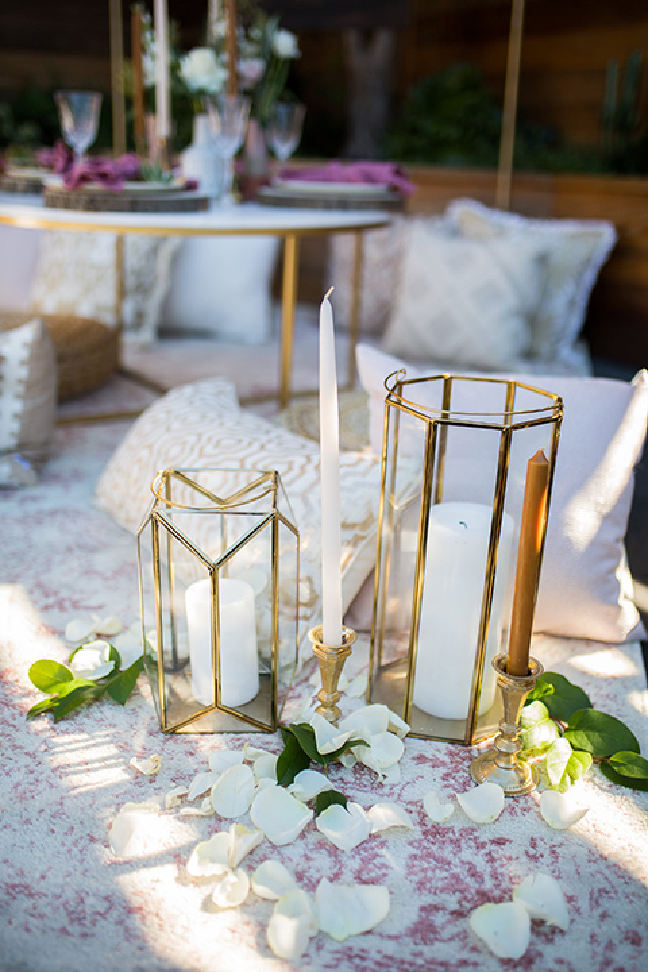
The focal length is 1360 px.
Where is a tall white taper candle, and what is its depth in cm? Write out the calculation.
Position in the image: (331, 477)
Edges: (331, 288), (331, 644)
Size in the image = 644 − 288 = 356 px
Real size ≈ 27.0 cm
Distance from the camera = focal length × real size ÷ size in the image = 1360 × 27.0 ÷ 356 = 103.1 cm
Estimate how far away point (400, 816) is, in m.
1.060
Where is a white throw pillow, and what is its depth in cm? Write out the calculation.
Position in the image: (247, 448)
Edges: (134, 424), (374, 540)
Size in the image = √((374 − 134)² + (540 − 424)²) = 267 px
Real size ≈ 27.9 cm
Distance from the camera = focal length × real size ÷ size in the image = 1360 × 27.9 ÷ 267 = 142.1 cm
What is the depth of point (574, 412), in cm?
128.2
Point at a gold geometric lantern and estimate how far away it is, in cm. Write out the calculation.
Position in the image: (451, 544)
Edges: (427, 736), (473, 377)
Size in the image = √((473 − 427)² + (736 − 377)²) = 362 px
Real size ≈ 31.1 cm
Distance from the camera = focal length × real size ÷ size in the image = 1360 × 31.1 ÷ 362 = 116.8 cm
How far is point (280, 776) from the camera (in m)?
1.081
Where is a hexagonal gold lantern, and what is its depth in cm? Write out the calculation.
Position in the image: (219, 598)
Edges: (213, 469), (222, 731)
Size in the image = √((222 − 213)² + (731 − 469)²) = 262 px
Real size ≈ 22.7 cm
Distance from the camera = focal length × real size ÷ size in the image = 1360 × 22.7 ÷ 262 = 117.8 cm
